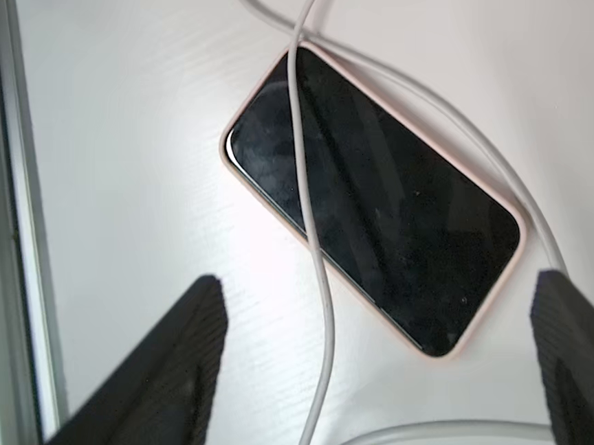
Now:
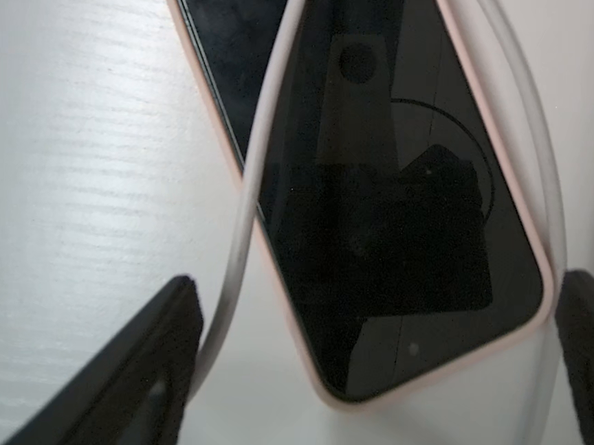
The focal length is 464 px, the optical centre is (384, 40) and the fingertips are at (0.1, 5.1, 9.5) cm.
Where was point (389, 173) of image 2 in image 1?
[397, 206]
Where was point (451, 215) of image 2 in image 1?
[444, 212]
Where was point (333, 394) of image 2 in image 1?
[432, 355]
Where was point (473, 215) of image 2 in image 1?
[456, 205]
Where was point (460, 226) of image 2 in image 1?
[450, 214]
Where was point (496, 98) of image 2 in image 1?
[440, 133]
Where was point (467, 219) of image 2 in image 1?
[451, 208]
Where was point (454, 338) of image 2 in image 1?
[483, 281]
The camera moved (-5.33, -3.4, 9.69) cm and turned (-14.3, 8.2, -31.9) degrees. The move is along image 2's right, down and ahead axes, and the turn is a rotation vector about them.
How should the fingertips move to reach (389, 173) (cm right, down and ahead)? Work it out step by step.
Same point in image 1: (397, 206)
Lens distortion: small
With the camera's turn undone = (397, 206) rotated by (14.3, -8.2, 31.9) degrees = (278, 56)
Parallax in y = 56 − 173 = -117 px
Pixels from centre = 56 − 40 = 16 px
Depth = (focal length × move down − pixels from centre × move ahead) / parallax = (464 × (-3.4) − 16 × 9.69) / (-117) = (-1577.6 − 155.04) / (-117) = -1732.64 / (-117) = 14.8 cm
Right of the camera ≈ 0.1 cm
Down from the camera ≈ 4.0 cm
Offset = (right, down, depth) − fingertips = (0.1, 4.0, 14.8) − (0.1, 5.1, 9.5) = (0.0, -1.1, 5.3) cm
Between the fingers? no
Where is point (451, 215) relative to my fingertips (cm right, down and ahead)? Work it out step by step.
Same point in image 1: (444, 212)
Lens distortion: small
With the camera's turn undone = (444, 212) rotated by (14.3, -8.2, 31.9) degrees = (315, 83)
Parallax in x = 315 − 451 = -136 px
Pixels from centre = 315 − 384 = -69 px
Depth = (focal length × move right − pixels from centre × move ahead) / parallax = (464 × (-5.33) − (-69) × 9.69) / (-136) = (-2473.12 − (-668.61)) / (-136) = -1804.51 / (-136) = 13.3 cm
Right of the camera ≈ 1.9 cm
Down from the camera ≈ 4.7 cm
Offset = (right, down, depth) − fingertips = (1.9, 4.7, 13.3) − (0.1, 5.1, 9.5) = (1.8, -0.4, 3.8) cm
Between the fingers? no
